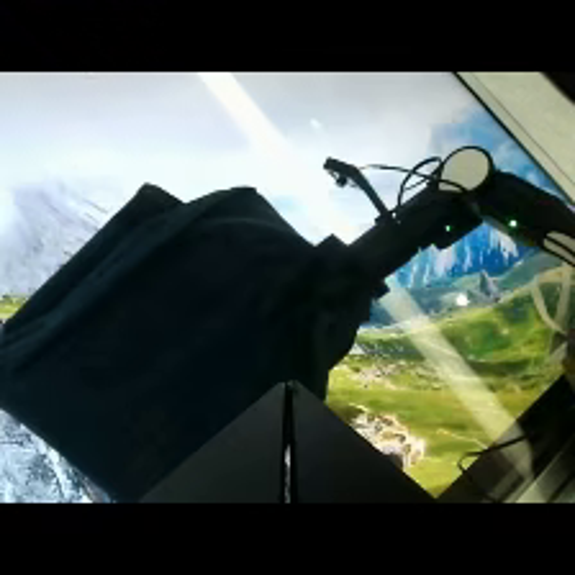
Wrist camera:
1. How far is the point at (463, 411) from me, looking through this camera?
Approximately 31.1 inches.
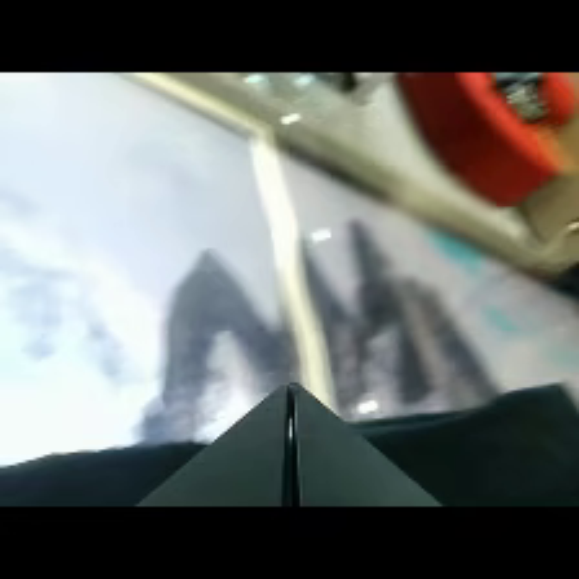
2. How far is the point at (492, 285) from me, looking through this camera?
Approximately 45.0 inches.
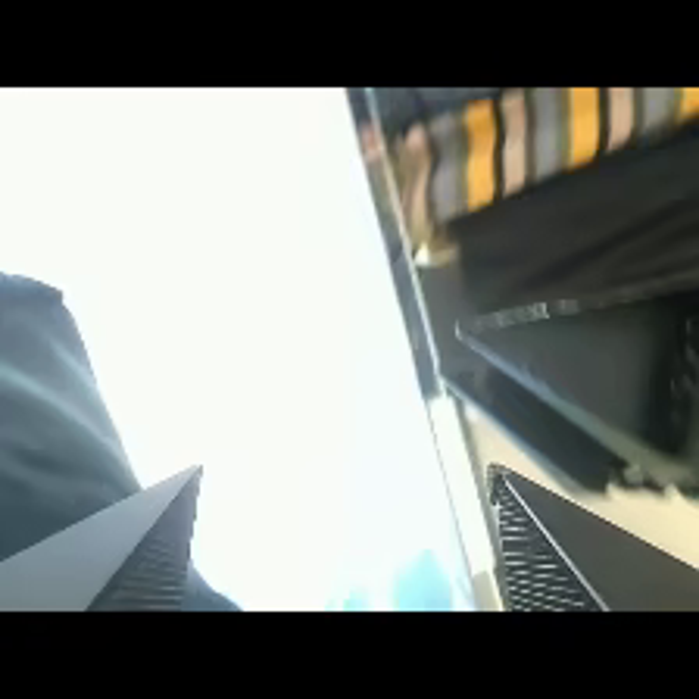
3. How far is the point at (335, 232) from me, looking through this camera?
Approximately 34.4 inches.
